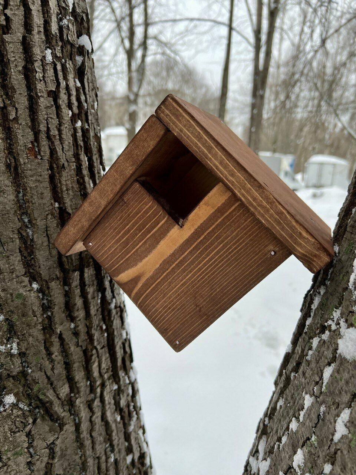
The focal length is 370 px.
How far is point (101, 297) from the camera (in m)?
0.436
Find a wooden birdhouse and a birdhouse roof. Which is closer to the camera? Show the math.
Wooden birdhouse: pixel (191, 222), depth ≈ 32.9 cm
Birdhouse roof: pixel (226, 172), depth ≈ 29.4 cm
Compare the depths: 29.4 < 32.9
Answer: birdhouse roof
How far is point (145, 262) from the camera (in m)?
0.354
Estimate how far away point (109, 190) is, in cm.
32.5
